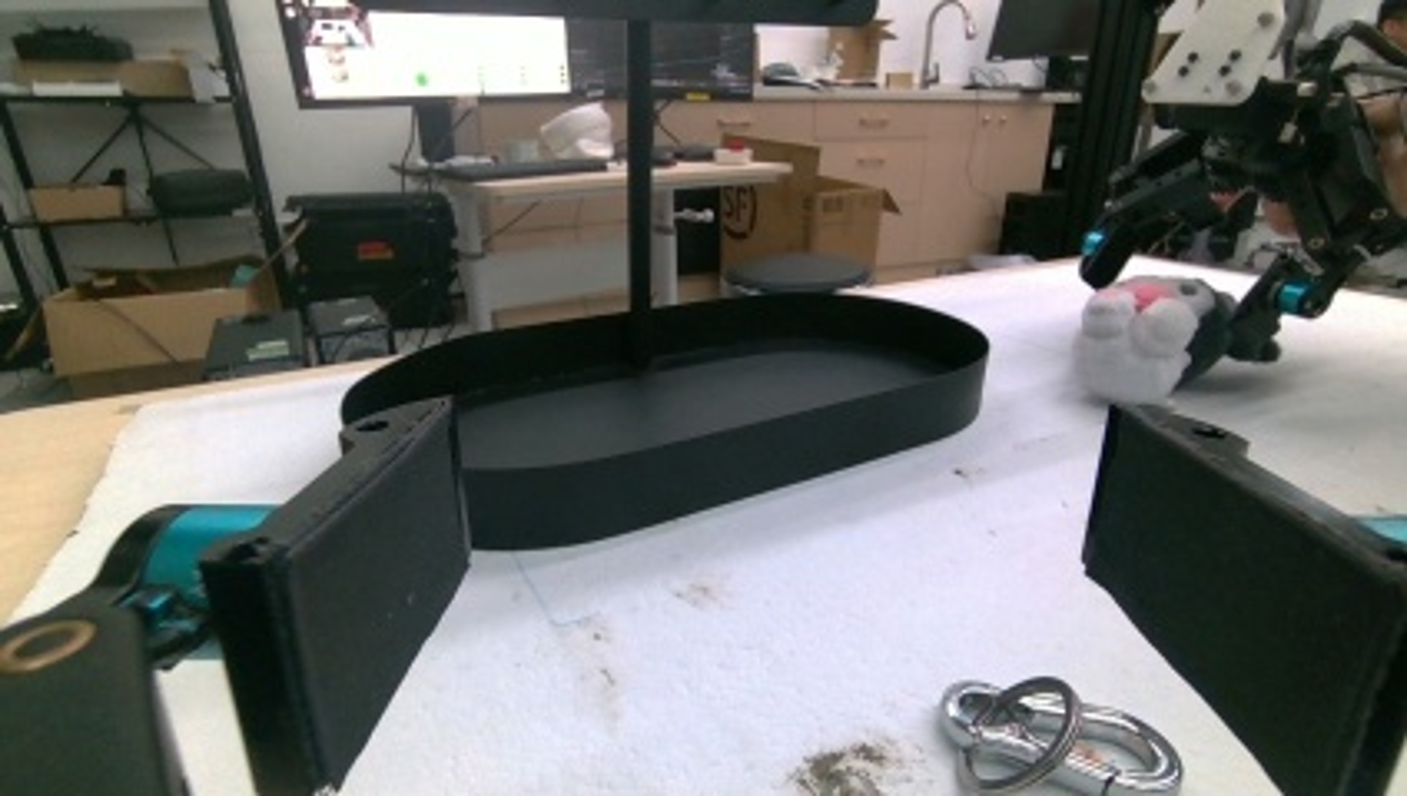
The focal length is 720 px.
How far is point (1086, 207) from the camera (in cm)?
143.8
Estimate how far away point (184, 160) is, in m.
2.570
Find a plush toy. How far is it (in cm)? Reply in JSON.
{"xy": [1156, 323], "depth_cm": 32.8}
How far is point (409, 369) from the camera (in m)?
0.326
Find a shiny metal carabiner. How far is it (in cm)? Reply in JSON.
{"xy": [1027, 714], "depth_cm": 16.5}
